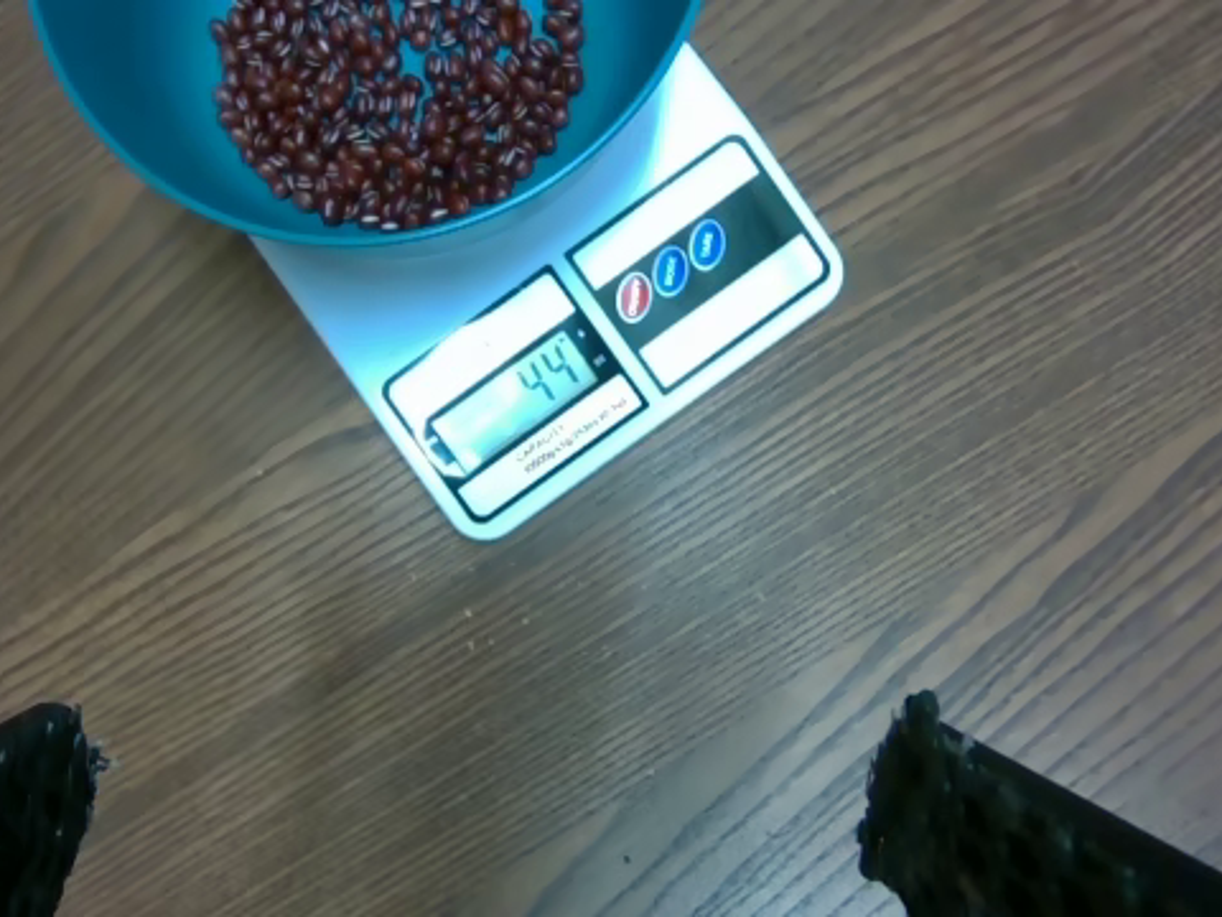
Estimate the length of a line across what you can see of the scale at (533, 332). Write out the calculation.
Actual size ≈ 15.1 cm
Edge pixels: (366, 398), (752, 129)
Apparent size = sqrt((752 - 366)^2 + (398 - 129)^2) = 470 px
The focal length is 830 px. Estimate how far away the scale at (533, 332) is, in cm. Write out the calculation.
Depth = focal length * actual size / apparent size = 830 * 15.1 / 470 = 26.7 cm
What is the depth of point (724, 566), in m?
0.277
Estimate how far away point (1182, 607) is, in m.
0.267
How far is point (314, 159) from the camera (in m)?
0.247
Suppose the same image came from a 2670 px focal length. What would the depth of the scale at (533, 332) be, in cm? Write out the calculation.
Depth = focal length * actual size / apparent size = 2670 * 15.1 / 470 = 85.8 cm
